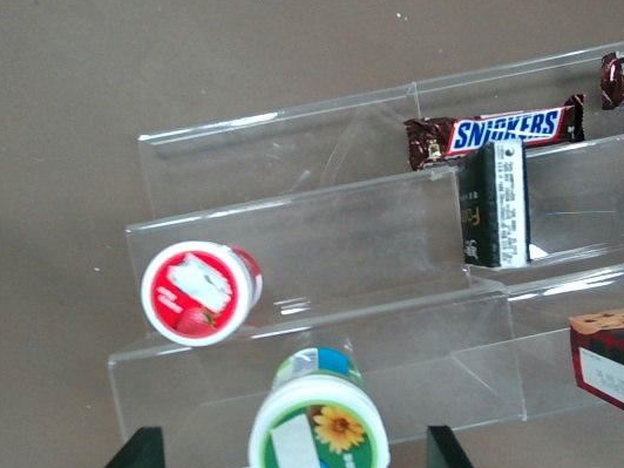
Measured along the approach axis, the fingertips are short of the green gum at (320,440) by 0.6 in.
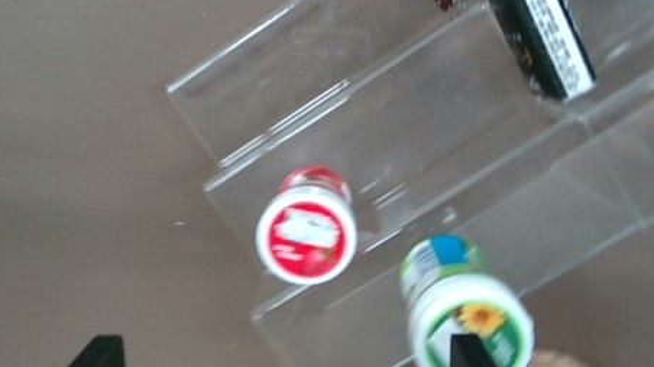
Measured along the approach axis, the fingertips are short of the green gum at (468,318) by 3.6 in.
